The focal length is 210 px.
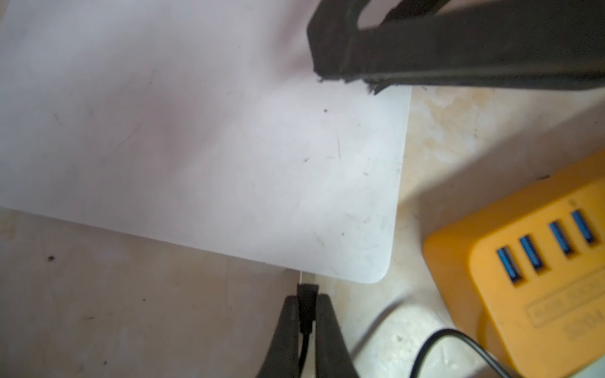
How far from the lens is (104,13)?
0.334 ft

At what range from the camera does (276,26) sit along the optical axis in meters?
0.099

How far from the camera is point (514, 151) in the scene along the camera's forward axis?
0.356 ft

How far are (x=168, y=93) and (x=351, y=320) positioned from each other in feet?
0.429

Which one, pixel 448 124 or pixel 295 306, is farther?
pixel 448 124

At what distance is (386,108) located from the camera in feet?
0.316

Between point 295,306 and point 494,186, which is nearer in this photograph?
point 295,306

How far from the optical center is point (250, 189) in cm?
9.4

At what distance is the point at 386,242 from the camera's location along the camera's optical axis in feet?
0.303

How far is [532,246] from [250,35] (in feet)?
0.458

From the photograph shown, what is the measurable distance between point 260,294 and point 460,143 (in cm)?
12.2

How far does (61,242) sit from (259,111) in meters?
0.114

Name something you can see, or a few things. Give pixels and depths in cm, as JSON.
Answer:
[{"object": "white laptop", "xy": [196, 148], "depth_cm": 9.6}]

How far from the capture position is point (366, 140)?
9.5 cm

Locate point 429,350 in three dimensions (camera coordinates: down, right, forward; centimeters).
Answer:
(7.1, 5.7, 9.8)

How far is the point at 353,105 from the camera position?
0.096 meters

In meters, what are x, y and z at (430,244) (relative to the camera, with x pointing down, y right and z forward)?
(0.025, 0.057, 0.096)
